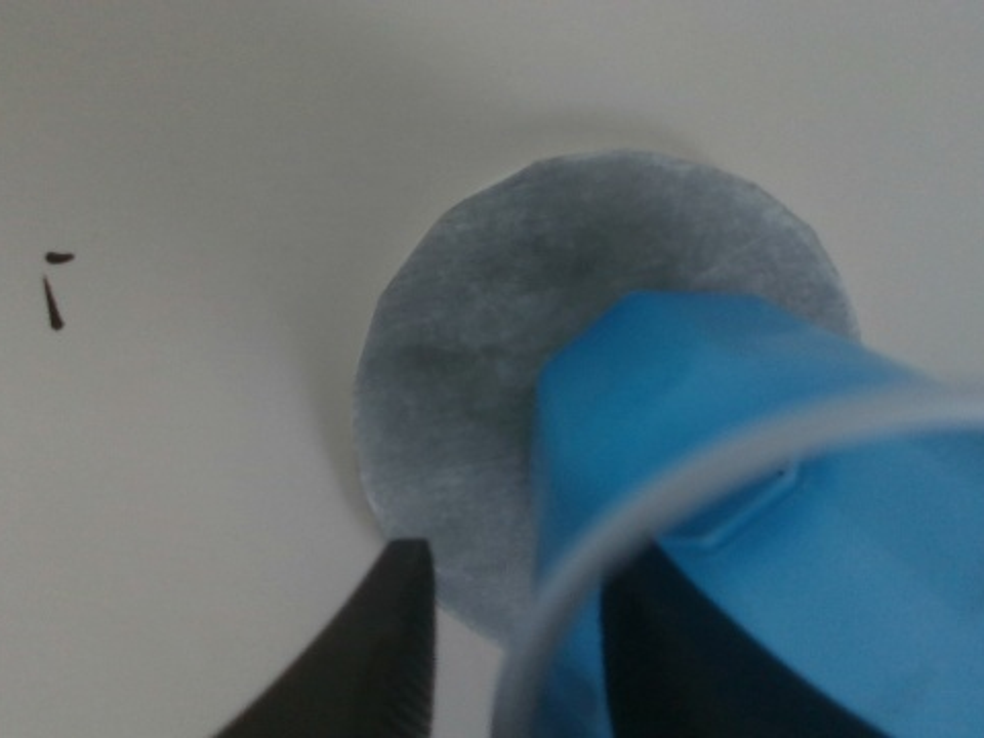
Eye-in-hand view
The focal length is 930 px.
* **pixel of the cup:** (827, 493)
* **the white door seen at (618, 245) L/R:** white door not visible
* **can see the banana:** false
